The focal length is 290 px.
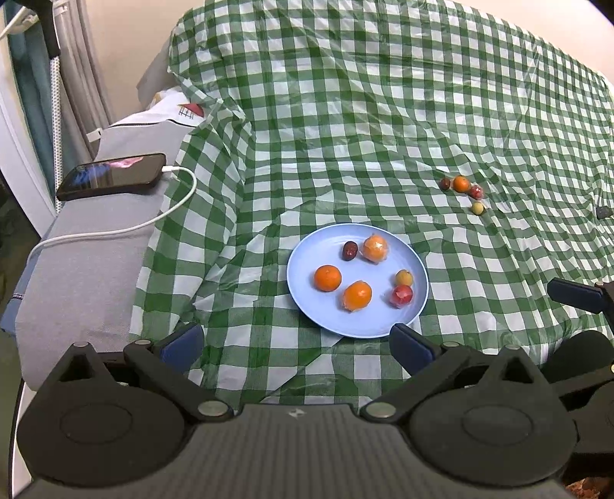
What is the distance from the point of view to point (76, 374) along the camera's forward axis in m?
0.067

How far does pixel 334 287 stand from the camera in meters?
0.380

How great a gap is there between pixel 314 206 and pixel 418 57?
0.497 m

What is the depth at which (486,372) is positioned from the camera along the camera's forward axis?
0.067 m

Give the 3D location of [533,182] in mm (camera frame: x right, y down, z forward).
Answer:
(615, -192, 538)

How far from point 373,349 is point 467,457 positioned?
311 millimetres

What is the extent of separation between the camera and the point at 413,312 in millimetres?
344

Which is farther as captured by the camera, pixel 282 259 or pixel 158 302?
pixel 282 259

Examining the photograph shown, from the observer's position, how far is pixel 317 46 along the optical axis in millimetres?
529

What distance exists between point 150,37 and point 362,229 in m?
0.887

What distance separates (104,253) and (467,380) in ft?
1.022

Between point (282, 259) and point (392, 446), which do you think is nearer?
point (392, 446)

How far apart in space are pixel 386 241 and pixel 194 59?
1.945ft

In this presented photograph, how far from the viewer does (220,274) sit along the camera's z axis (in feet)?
1.295

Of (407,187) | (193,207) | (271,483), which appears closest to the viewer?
(271,483)

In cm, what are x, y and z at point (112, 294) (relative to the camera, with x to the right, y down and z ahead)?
(-17.4, 3.6, 22.5)

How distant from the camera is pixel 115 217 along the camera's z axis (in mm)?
277

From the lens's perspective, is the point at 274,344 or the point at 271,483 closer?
the point at 271,483

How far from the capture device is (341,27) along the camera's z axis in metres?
0.510

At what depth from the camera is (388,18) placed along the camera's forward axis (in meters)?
0.485

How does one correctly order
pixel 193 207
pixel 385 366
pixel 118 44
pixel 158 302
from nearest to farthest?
pixel 158 302 < pixel 385 366 < pixel 193 207 < pixel 118 44

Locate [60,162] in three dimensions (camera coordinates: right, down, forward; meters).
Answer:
(-0.577, -0.228, 0.484)

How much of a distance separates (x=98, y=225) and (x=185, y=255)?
11.4 centimetres
